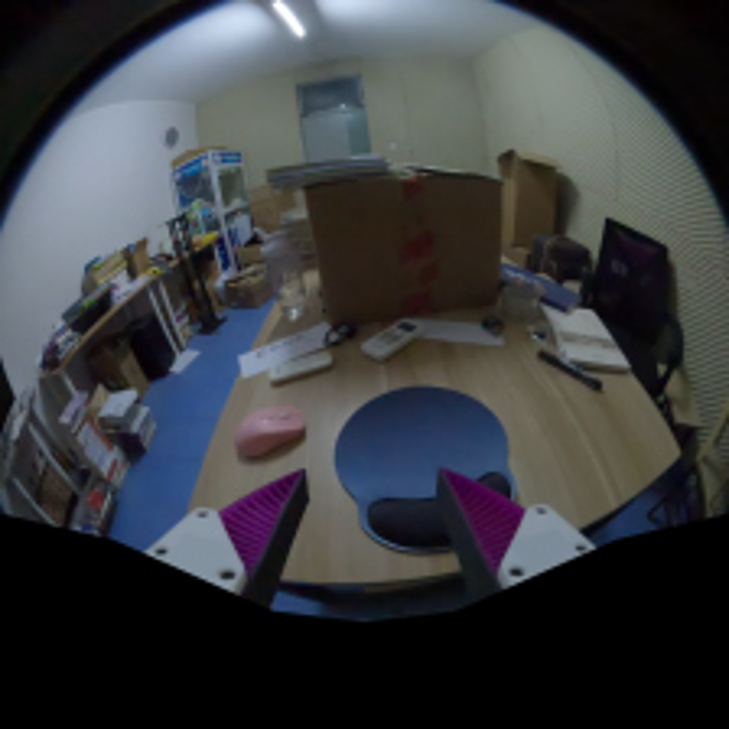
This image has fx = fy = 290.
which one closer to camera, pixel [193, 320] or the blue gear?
Not visible.

Work out how far pixel [418, 248] is from the camera's viewpoint. Use centimeters.
53.7

Point to a large cardboard box, then give the depth in centimeters.
[405, 239], 52.2 cm

Work out whether the pink mouse or pixel [252, 310] is the more distant one.
pixel [252, 310]

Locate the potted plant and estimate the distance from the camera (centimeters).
No potted plant in view.

